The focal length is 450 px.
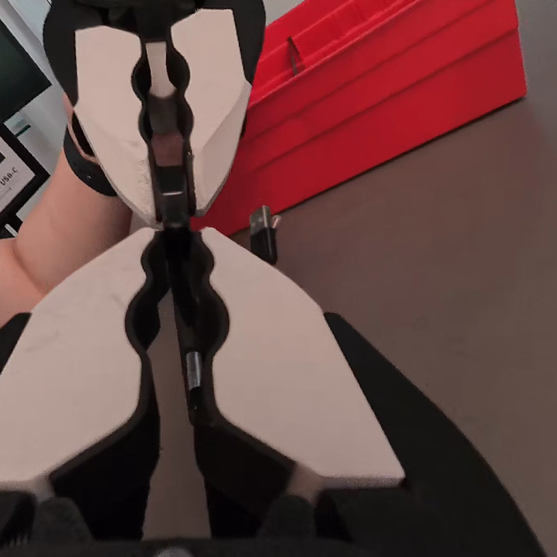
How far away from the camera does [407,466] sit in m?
0.07

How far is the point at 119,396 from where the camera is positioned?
7.3cm

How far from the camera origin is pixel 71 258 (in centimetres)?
39.3

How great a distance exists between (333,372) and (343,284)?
0.23 metres

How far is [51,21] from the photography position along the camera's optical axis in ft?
0.56

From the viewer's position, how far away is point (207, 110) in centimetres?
15.6

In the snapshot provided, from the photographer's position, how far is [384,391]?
0.276 ft

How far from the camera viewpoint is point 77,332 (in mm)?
84

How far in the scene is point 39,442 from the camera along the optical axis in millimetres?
64

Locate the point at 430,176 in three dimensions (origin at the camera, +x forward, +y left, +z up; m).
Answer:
(0.347, -0.100, 0.073)

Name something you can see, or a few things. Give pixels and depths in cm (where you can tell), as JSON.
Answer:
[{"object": "loose black plug", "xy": [263, 228], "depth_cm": 19.9}, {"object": "black usb-c cable", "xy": [190, 358]}, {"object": "hub", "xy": [169, 182], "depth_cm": 14.2}, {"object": "dark table", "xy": [518, 334], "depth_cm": 23.7}, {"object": "red bin", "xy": [401, 47], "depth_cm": 31.7}]

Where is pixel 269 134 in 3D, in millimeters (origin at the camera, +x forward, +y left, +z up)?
(351, 11, 111)
